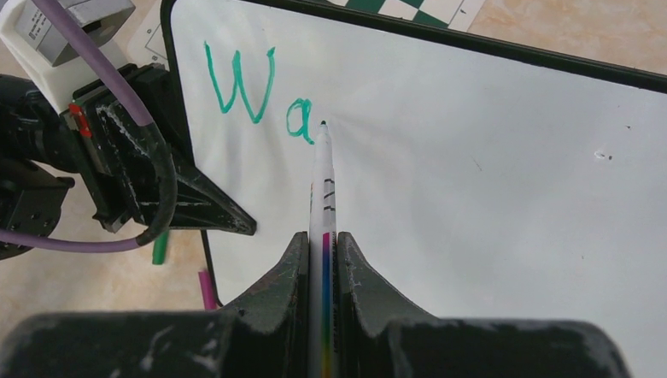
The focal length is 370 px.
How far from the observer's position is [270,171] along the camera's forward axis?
0.232 m

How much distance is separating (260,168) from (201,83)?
0.060 m

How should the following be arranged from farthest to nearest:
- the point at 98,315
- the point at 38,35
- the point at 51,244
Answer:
the point at 51,244, the point at 38,35, the point at 98,315

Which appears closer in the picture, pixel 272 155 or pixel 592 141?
pixel 592 141

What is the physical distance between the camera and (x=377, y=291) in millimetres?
85

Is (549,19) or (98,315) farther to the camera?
(549,19)

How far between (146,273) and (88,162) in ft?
0.694

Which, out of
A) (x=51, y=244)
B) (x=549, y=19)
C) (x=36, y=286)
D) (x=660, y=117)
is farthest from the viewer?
(x=36, y=286)

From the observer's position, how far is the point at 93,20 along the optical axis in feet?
0.590

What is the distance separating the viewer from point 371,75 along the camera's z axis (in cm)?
18.2

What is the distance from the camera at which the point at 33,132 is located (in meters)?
0.239

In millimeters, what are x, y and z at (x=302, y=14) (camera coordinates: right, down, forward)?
(-14, -80, 169)

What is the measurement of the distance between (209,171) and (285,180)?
56 millimetres

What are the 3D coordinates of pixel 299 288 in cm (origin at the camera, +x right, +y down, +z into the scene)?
(-0.8, 2.4, 8.8)

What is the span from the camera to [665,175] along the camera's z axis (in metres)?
0.167

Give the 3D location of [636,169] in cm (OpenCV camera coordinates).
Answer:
(14.2, -0.9, 16.9)

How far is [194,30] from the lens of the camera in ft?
0.623

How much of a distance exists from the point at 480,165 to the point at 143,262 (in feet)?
1.196

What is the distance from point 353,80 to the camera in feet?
0.607

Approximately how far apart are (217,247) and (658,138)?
287 mm

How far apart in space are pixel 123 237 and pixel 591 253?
16.99 inches

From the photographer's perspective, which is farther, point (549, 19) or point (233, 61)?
point (549, 19)

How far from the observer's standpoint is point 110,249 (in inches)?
8.97
